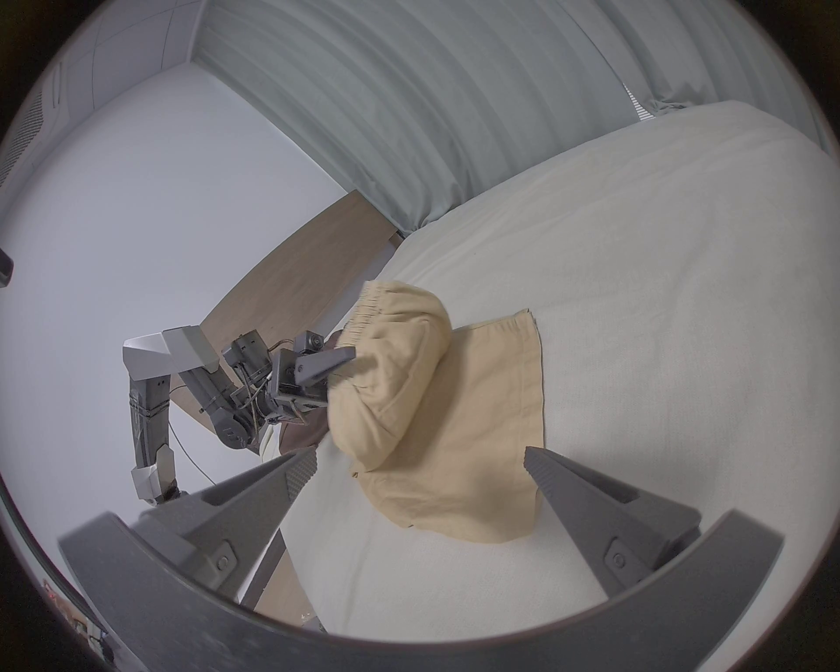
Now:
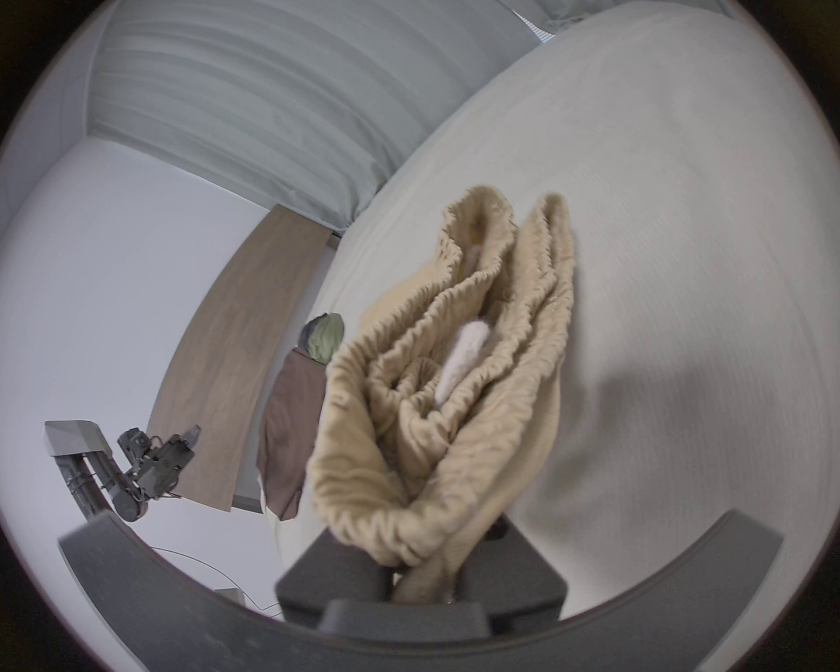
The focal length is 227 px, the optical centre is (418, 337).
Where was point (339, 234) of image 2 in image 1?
[403, 234]
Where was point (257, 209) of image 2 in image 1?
[336, 188]
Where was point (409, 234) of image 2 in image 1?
[468, 281]
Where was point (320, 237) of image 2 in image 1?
[386, 232]
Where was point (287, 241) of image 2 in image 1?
[355, 227]
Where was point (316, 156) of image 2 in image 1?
[404, 160]
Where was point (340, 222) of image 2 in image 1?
[407, 224]
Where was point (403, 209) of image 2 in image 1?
[469, 251]
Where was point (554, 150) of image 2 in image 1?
[592, 275]
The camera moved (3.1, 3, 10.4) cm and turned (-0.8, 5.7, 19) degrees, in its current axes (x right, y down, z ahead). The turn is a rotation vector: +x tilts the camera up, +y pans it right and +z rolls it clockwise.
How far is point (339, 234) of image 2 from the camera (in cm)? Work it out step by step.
Match in image 1: (403, 234)
Lens distortion: too large to triangulate
Depth by eye ≈ 129.2 cm
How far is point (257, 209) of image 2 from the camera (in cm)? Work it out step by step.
Match in image 1: (336, 188)
Lens distortion: too large to triangulate
Depth by eye ≈ 106.8 cm
